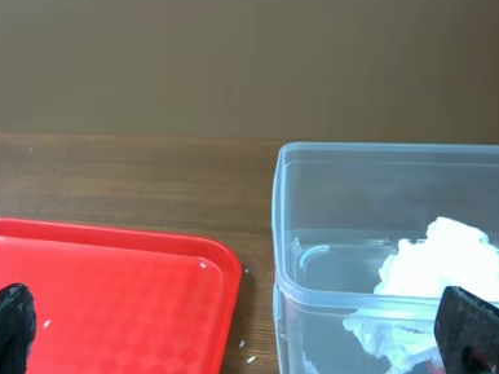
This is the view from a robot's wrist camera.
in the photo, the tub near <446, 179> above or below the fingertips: above
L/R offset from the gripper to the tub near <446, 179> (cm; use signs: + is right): +18
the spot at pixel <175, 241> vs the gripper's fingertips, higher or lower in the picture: higher
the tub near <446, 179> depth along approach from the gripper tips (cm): 25
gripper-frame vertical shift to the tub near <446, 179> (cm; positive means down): +10
